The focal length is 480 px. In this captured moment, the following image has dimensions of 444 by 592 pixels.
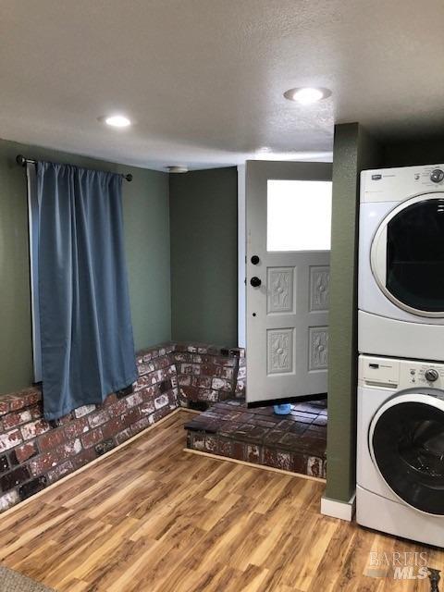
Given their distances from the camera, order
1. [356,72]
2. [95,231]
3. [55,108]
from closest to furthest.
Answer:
[356,72]
[55,108]
[95,231]

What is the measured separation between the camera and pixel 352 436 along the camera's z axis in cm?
262

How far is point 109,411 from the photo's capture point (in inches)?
139

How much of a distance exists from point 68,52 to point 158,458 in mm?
2694

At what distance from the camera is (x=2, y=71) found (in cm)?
167

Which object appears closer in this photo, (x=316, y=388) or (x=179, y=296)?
(x=316, y=388)

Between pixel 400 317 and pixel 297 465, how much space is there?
4.37ft

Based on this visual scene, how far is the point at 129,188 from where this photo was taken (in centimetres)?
392

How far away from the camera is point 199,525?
2.57m

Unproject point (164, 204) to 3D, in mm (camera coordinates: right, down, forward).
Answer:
(-526, -830, 4352)

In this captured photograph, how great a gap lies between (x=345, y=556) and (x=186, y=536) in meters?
0.80

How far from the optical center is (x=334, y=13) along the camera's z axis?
49.3 inches

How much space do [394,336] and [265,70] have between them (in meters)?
1.40

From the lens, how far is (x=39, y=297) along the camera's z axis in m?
3.03

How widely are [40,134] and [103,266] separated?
1.04m

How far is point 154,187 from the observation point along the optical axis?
4.20m

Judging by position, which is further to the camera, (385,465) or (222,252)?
(222,252)

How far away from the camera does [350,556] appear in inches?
90.9

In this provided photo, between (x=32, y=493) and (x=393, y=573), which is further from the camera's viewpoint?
(x=32, y=493)

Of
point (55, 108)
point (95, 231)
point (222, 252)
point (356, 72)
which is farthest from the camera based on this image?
point (222, 252)

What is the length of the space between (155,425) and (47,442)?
3.61 feet

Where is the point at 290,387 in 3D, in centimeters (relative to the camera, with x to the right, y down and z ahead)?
(51, 67, 351)

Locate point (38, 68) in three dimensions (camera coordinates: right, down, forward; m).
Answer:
(-0.63, -0.78, 1.65)
